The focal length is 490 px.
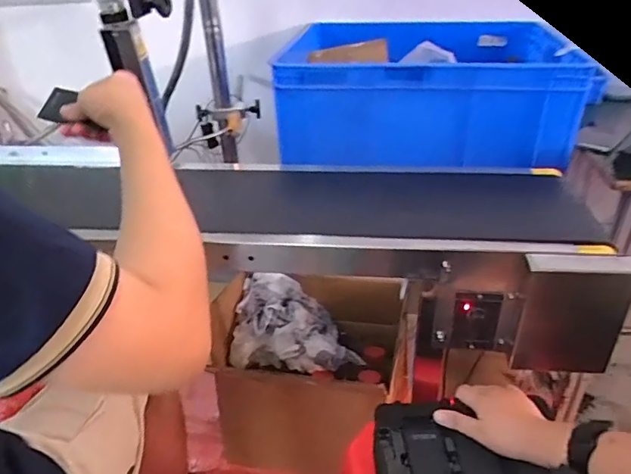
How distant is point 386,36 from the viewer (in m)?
1.152

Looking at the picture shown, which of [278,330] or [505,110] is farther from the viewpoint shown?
[278,330]

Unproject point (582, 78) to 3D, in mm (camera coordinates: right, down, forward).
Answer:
(469, -279, 856)

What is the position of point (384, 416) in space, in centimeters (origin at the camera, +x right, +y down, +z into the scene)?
(8.9, 22.9, 62.3)

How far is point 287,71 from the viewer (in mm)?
885

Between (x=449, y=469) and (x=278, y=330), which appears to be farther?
(x=278, y=330)

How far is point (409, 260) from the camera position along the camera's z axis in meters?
0.632

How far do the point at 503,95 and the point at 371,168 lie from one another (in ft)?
0.990

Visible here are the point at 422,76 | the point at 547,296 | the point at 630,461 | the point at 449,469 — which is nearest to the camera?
the point at 630,461

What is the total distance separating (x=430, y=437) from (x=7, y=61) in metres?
1.509

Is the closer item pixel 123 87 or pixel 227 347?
pixel 123 87

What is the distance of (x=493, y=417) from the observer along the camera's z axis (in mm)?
570

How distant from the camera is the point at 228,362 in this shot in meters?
1.073

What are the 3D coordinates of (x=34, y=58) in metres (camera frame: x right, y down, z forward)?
(-0.813, -0.515, 1.407)

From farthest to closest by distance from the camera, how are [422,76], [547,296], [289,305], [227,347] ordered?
[289,305] → [227,347] → [422,76] → [547,296]

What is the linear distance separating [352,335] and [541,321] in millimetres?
655

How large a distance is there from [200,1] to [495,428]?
2.967ft

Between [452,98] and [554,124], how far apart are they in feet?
0.618

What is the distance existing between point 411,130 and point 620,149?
365 mm

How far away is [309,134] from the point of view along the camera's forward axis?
3.299 ft

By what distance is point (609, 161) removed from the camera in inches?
33.51

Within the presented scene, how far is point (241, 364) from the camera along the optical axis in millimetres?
1104

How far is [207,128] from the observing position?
1089mm
